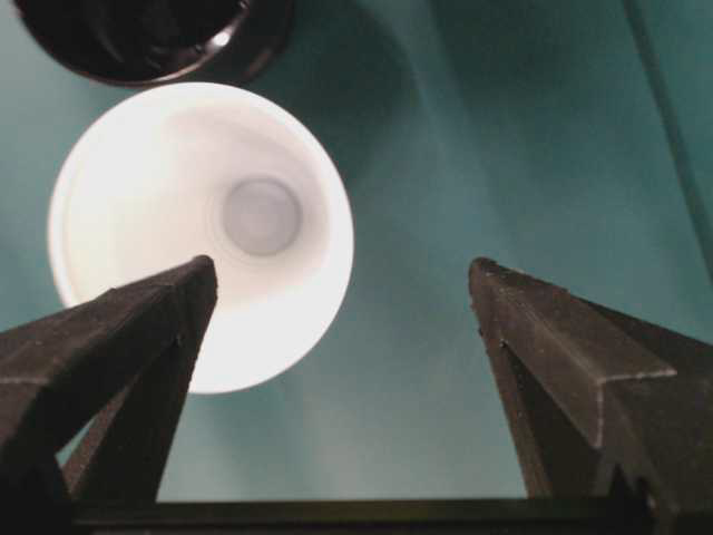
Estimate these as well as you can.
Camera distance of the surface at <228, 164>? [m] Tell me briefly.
The surface at <228, 164> is at a depth of 0.248 meters.
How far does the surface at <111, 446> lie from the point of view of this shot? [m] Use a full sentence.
Relative to the camera, the surface at <111, 446> sits at a depth of 0.116 meters.
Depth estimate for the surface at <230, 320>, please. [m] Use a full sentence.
Seen from the camera, the surface at <230, 320> lies at a depth of 0.230 meters.
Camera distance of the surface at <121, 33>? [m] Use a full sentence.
The surface at <121, 33> lies at roughly 0.246 meters from the camera.
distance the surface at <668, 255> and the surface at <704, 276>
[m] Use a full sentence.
The segment joining the surface at <668, 255> and the surface at <704, 276> has a length of 0.015 meters.
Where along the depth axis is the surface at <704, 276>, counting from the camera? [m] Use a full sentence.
Relative to the camera, the surface at <704, 276> sits at a depth of 0.252 meters.
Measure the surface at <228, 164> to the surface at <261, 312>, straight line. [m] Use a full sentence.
The real-world distance between the surface at <228, 164> and the surface at <261, 312> is approximately 0.054 meters.
